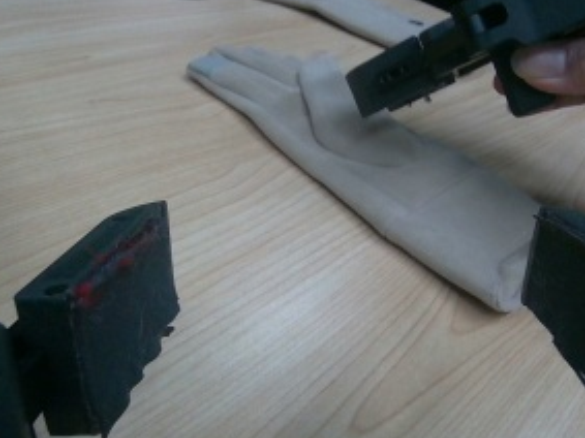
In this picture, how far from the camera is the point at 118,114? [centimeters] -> About 25.7 centimeters.
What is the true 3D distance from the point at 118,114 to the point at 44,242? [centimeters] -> About 10.3 centimeters.
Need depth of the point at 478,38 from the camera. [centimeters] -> About 16.6 centimeters.
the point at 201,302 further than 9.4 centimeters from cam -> Yes.
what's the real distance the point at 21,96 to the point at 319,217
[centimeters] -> About 18.6 centimeters.
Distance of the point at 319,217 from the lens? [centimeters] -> About 21.2 centimeters.
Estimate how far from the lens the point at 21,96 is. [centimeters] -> About 25.8 centimeters.
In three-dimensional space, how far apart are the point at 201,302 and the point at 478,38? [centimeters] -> About 14.4 centimeters.
